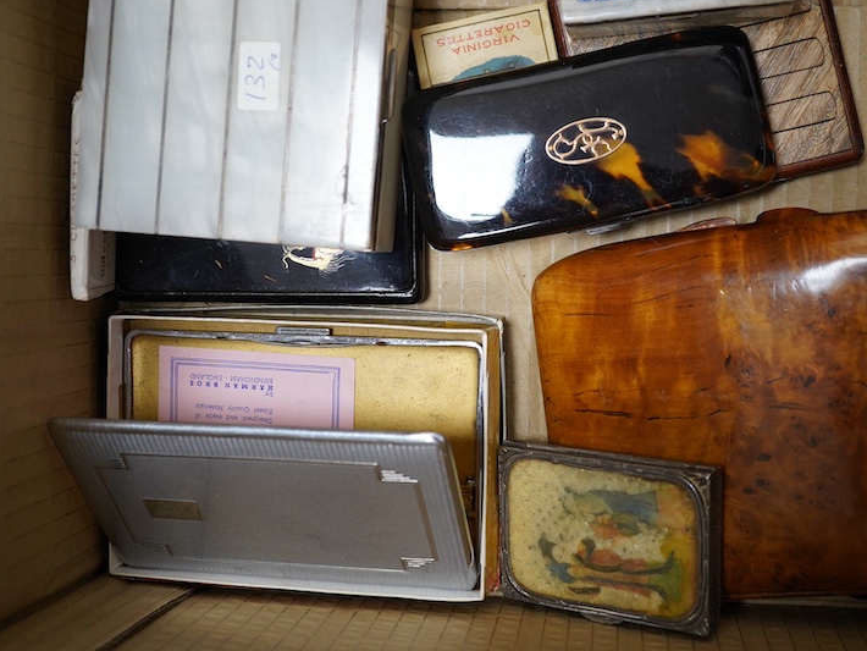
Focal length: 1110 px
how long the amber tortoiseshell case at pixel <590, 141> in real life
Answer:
11.4 centimetres
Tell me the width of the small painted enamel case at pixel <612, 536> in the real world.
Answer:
6.9 centimetres
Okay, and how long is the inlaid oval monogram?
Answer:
2.6 centimetres
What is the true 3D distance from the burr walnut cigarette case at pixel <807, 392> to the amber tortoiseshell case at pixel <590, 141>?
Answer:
10.2 centimetres
